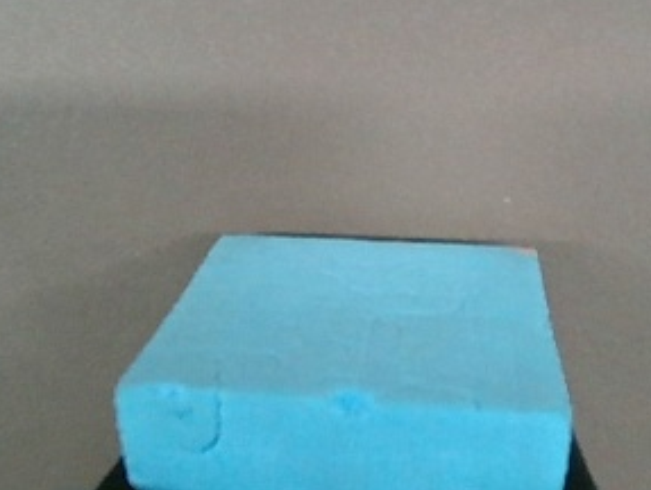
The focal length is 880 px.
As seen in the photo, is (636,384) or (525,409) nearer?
(525,409)

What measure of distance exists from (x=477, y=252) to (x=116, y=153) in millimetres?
73

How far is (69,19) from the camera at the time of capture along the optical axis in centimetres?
17.0

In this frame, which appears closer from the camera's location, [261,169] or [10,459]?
[261,169]

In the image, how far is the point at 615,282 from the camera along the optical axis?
17.9 centimetres

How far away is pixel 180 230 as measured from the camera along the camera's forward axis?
0.591 feet

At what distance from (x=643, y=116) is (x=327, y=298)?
7.7 cm

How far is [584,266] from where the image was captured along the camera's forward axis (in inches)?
7.01

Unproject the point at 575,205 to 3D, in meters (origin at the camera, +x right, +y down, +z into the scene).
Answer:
(0.051, -0.008, 0.175)

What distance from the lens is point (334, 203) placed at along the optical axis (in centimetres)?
17.7

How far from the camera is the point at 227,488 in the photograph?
12.2cm

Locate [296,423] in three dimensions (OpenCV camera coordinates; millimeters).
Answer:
(-3, 22, 116)

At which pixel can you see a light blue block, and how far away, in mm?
[345,459], 117 mm

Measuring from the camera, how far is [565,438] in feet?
0.373

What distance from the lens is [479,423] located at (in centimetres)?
11.2

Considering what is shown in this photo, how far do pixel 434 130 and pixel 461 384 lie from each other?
6.9 centimetres
